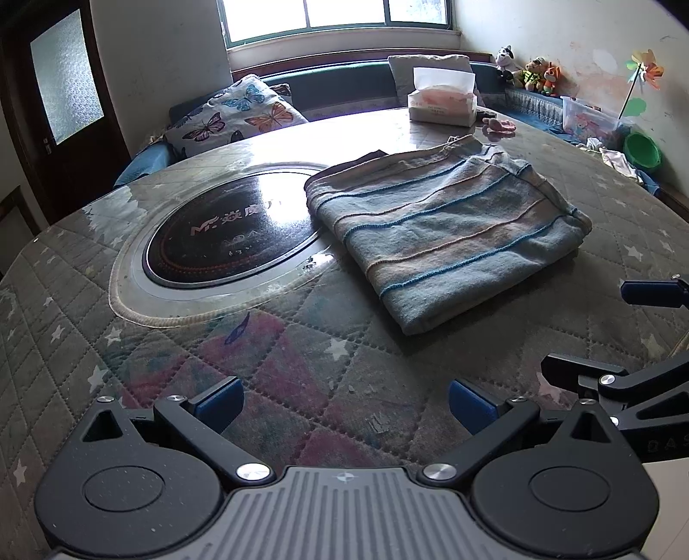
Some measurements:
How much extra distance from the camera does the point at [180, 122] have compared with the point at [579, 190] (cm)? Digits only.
97.2

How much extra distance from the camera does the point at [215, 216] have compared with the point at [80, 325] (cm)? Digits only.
10.9

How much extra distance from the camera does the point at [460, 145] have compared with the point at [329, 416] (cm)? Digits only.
14.9

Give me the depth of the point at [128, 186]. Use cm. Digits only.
51.2

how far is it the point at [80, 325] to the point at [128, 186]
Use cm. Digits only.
41.9

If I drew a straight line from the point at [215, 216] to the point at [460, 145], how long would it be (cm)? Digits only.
29.3

